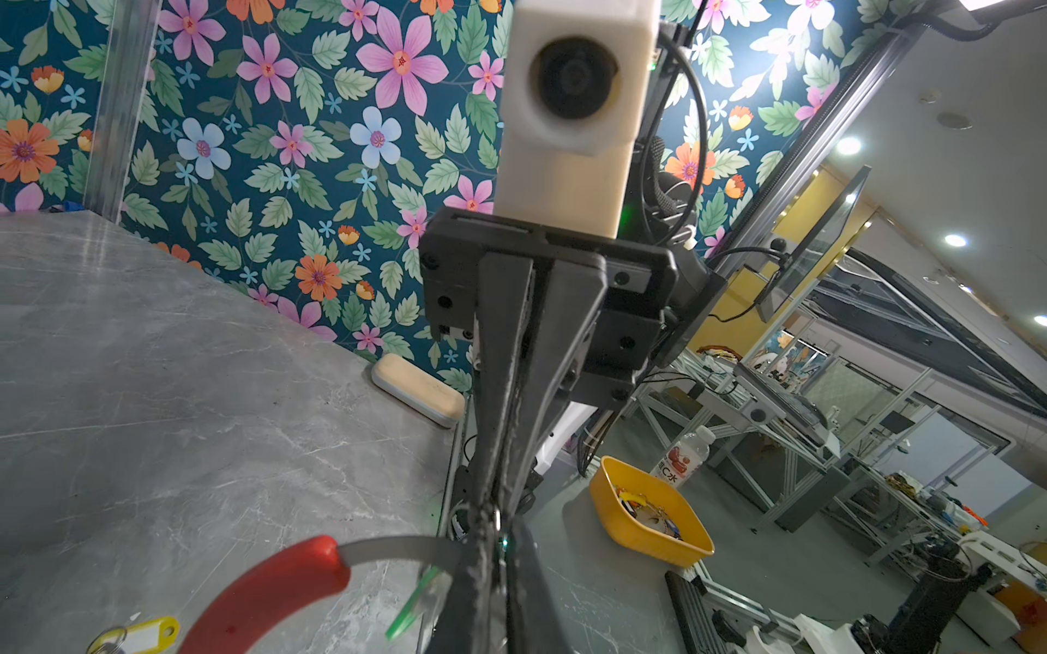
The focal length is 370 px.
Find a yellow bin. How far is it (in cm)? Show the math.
Location: (681, 552)
Opposite edges: (589, 488), (713, 546)
Span in the image = sqrt((713 - 589)^2 + (546 - 488)^2) = 137 px
Physical span: about 25.7 cm
Distance from the camera = focal length * physical span / span in the image = 370 * 25.7 / 137 = 69.4 cm
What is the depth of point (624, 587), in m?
0.582
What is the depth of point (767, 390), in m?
0.607
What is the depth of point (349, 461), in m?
0.496
